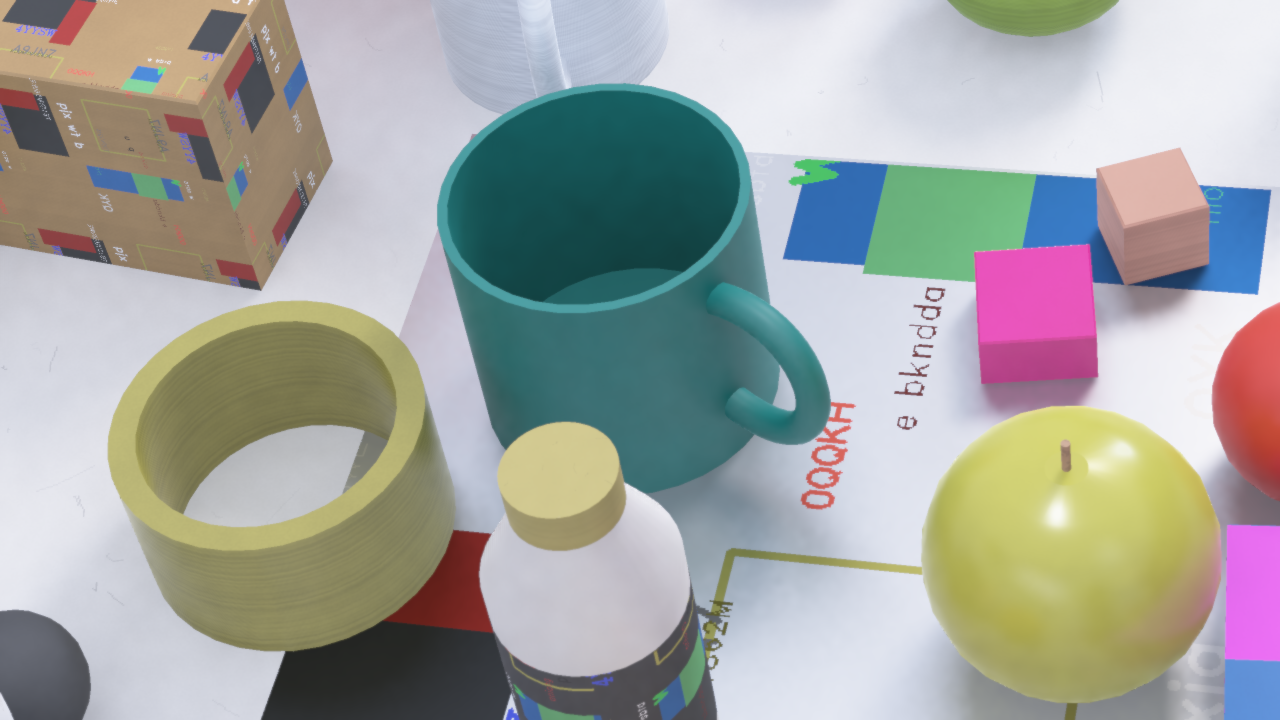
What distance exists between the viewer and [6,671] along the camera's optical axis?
0.817m

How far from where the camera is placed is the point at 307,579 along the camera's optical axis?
83.6 centimetres

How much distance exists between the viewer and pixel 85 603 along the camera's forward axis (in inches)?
34.68

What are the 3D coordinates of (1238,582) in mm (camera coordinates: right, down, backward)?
(159, 59, -798)

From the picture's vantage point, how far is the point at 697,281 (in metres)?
0.825

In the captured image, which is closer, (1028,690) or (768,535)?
(1028,690)

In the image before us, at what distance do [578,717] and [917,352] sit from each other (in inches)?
7.62

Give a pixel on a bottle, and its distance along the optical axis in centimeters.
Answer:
[590, 588], 73.4 centimeters

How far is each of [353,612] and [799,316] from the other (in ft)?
0.552

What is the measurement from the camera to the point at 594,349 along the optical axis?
830mm

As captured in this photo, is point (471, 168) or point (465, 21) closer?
point (471, 168)

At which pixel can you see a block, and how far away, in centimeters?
[1035,314], 87.9 centimeters

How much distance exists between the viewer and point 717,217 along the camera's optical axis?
89.6 cm

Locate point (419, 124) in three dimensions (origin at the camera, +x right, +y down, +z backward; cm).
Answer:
(-7.3, -7.8, -99.5)

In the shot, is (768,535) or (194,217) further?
(194,217)

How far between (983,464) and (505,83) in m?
0.266

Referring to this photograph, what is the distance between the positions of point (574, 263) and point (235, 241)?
0.352 ft

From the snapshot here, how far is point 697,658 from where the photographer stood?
0.775 metres

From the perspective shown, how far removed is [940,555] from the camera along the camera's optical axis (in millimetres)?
783
